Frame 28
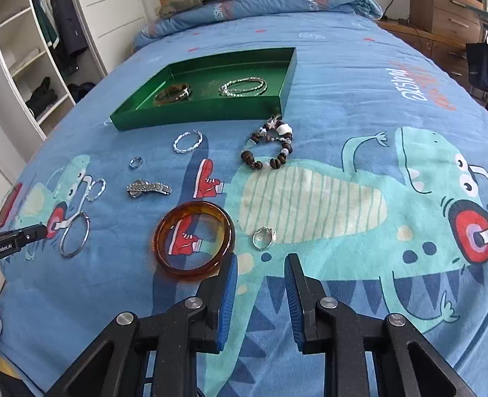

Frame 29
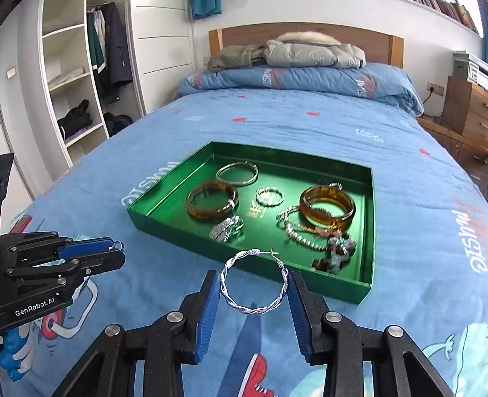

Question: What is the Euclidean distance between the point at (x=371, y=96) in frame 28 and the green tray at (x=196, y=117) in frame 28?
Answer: I'd say 0.258 m.

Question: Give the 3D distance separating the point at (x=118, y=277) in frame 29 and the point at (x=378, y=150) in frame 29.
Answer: roughly 0.572 m

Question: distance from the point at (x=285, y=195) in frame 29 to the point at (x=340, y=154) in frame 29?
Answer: It comes to 0.200 m.

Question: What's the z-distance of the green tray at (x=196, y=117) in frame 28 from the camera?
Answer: The depth is 0.303 m.

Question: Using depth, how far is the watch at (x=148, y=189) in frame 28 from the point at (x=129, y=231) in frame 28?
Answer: Around 0.053 m.

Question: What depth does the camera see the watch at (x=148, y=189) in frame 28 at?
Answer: Approximately 0.245 m.

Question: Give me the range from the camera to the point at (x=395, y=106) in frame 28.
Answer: About 0.248 m.

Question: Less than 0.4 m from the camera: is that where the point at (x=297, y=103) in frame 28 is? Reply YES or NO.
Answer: YES

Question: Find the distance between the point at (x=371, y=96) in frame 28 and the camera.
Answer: The camera is 0.274 m from the point at (x=371, y=96) in frame 28.

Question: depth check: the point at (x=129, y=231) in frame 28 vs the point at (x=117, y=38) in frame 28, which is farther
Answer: The point at (x=117, y=38) in frame 28 is farther.

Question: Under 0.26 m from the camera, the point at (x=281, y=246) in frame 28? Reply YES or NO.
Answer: YES

